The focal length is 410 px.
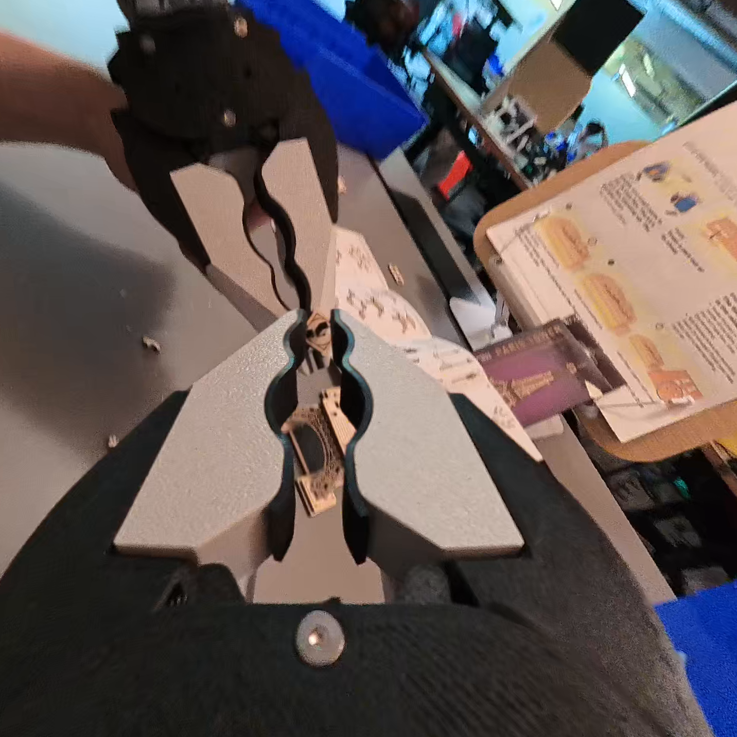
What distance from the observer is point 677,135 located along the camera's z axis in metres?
0.518

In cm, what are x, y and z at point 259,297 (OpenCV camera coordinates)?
(-4.7, -3.1, 16.9)

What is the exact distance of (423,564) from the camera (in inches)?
2.51

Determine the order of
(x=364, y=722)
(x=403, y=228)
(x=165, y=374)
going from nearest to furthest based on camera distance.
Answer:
(x=364, y=722) → (x=165, y=374) → (x=403, y=228)

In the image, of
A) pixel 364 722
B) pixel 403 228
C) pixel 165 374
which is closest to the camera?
pixel 364 722

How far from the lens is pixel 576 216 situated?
52.7cm

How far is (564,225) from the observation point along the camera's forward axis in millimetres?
527

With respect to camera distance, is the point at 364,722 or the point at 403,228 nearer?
the point at 364,722

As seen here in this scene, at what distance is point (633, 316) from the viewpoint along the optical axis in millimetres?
492

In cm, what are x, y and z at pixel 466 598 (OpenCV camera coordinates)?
(1.3, 3.2, 6.3)

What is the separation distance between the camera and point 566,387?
1.484 ft

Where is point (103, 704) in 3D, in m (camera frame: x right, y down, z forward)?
(-0.029, 0.036, 0.043)

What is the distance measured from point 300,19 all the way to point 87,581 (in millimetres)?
848

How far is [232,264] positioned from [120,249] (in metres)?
0.167

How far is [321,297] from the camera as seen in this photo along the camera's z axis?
0.587 ft

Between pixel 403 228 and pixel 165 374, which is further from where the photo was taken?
pixel 403 228

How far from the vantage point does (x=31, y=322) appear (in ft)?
0.685

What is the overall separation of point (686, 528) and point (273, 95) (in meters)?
2.395

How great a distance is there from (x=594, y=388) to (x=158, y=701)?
0.480 m

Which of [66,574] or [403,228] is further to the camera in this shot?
[403,228]

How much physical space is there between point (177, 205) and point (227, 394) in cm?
11.0

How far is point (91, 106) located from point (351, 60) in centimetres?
72.1

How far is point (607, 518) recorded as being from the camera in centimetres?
61.6
